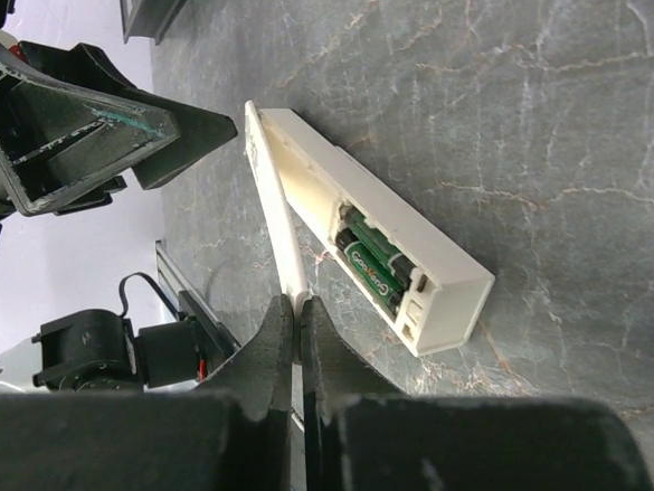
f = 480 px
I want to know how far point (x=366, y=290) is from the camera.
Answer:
Estimated at 17.7 cm.
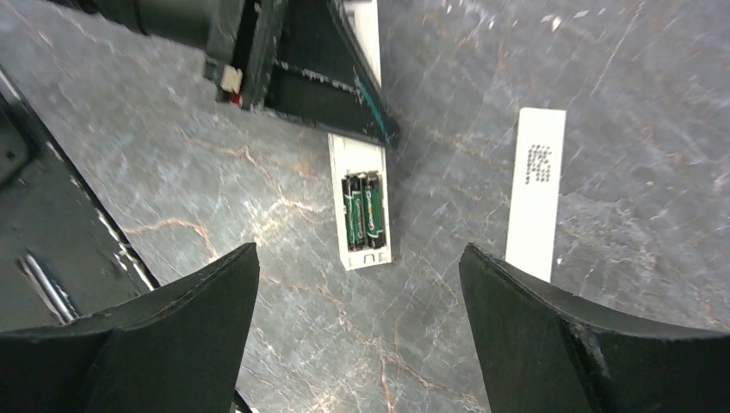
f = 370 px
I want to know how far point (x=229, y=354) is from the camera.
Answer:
Estimated at 11.6 cm.
